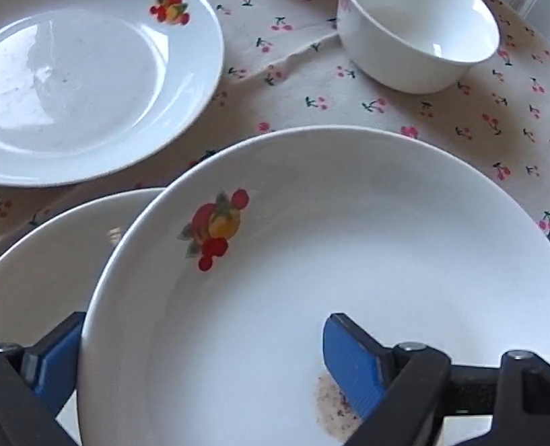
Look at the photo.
[INFO] the spot at (28, 23) depth estimate: 0.266 m.
[INFO] the spot at (208, 180) z-depth: 0.159 m.
[INFO] further back: the spot at (196, 319) or the spot at (520, 391): The spot at (196, 319).
[INFO] depth to the spot at (287, 169): 0.170 m.
[INFO] measured distance the spot at (287, 169) to the spot at (196, 319): 0.058 m.
